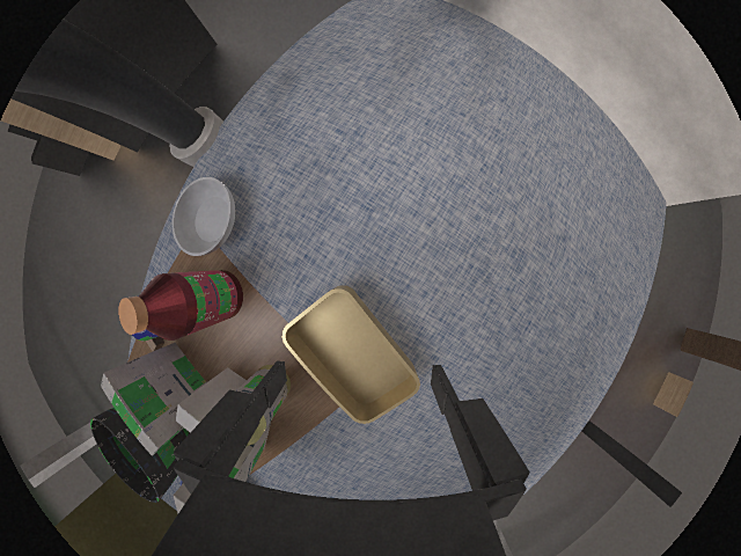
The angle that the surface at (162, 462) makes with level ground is 86 degrees.
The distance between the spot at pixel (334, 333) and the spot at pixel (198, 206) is 25.3 centimeters.
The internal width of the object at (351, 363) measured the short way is 8.4 centimeters.
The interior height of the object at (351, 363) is 3.8 centimeters.
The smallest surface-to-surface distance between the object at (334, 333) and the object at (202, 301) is 7.4 centimeters.
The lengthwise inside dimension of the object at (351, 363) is 14.0 centimeters.
